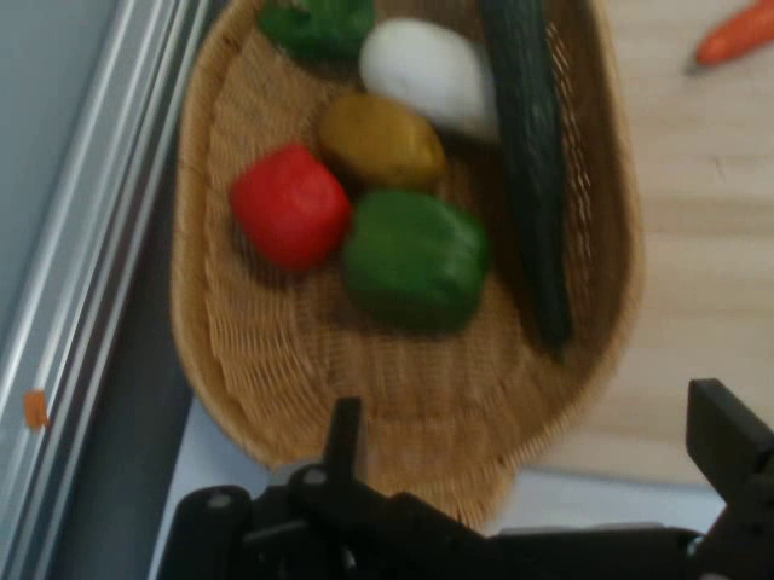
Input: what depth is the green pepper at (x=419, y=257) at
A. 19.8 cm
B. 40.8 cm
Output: B
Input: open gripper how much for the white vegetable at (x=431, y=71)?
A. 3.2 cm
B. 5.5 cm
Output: B
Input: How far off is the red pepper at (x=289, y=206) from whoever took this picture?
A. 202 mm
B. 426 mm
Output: B
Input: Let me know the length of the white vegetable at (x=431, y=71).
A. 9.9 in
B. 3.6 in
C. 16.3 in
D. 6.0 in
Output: B
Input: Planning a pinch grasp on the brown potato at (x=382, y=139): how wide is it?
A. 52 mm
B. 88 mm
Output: A
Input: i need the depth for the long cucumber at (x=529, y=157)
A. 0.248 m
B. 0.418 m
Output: B
